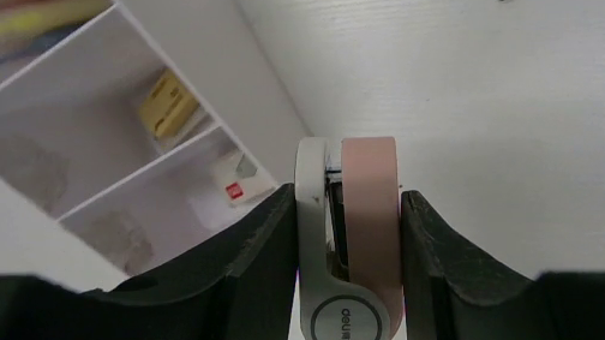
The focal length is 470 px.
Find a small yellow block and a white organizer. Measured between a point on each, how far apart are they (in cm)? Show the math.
Small yellow block: at (171, 105), depth ≈ 25.0 cm
White organizer: at (72, 142), depth ≈ 23.0 cm
Gap across the image ≈ 4.5 cm
Depth gap = 25.0 - 23.0 = 2.0 cm
Total distance = √(gap across the image² + depth gap²) = √(4.5² + 2.0²) = 4.9 cm
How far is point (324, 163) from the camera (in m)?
0.135
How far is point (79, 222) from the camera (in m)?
0.212
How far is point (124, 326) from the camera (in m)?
0.046
